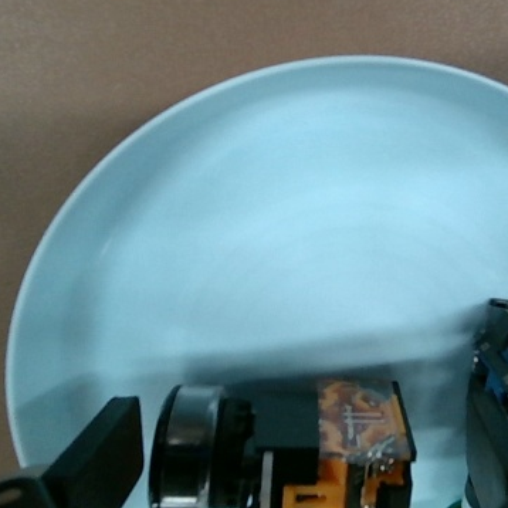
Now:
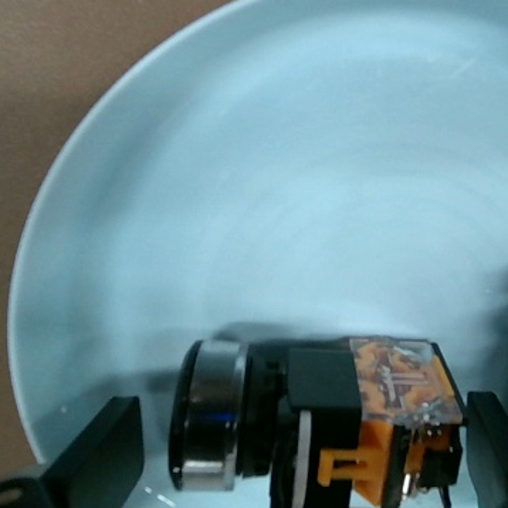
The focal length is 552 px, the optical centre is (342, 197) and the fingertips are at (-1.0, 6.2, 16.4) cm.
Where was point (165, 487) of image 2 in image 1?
out of view
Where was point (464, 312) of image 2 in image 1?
[423, 351]
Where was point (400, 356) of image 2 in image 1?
[362, 396]
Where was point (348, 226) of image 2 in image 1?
[313, 276]
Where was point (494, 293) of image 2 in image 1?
[450, 333]
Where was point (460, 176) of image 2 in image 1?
[414, 230]
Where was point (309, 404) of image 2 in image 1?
[272, 445]
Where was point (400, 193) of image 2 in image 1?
[361, 246]
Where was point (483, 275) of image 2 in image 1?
[439, 318]
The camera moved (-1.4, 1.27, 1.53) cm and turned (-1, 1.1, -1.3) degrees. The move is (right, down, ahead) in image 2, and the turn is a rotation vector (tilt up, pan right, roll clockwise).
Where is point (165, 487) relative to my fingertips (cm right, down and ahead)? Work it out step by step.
In image 1: out of view, so can't triangulate
Depth: about 15.5 cm
Right of the camera = (x - centre x) * depth / focal length = (165 - 342) * 15.5 / 552 = -5.0 cm
Down from the camera = (y - centre y) * depth / focal length = (487 - 197) * 15.5 / 552 = 8.1 cm
Offset = (right, down, depth) - fingertips = (-5.0, 8.1, 15.5) - (-1.0, 6.2, 16.4) = (-4.0, 1.9, -0.9) cm
Between the fingers? no
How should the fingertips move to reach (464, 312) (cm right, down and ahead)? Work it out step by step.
In image 1: (423, 351)
Lens distortion: small
With the camera's turn undone = (423, 351) rotated by (1, -1.1, 1.3) degrees = (408, 342)
Disparity in x = 408 - 464 = -56 px
Pixels from centre = 408 - 342 = 66 px
Depth = (focal length * move right - pixels from centre * move ahead) / disparity = (552 * (-1.4) - 66 * 1.53) / (-56) = (-772.8 - 100.98) / (-56) = -873.78 / (-56) = 15.6 cm
Right of the camera = (x - centre x) * depth / focal length = (464 - 342) * 15.6 / 552 = 3.4 cm
Down from the camera = (y - centre y) * depth / focal length = (312 - 197) * 15.6 / 552 = 3.2 cm
Offset = (right, down, depth) - fingertips = (3.4, 3.2, 15.6) - (-1.0, 6.2, 16.4) = (4.4, -3.0, -0.8) cm
Between the fingers? no
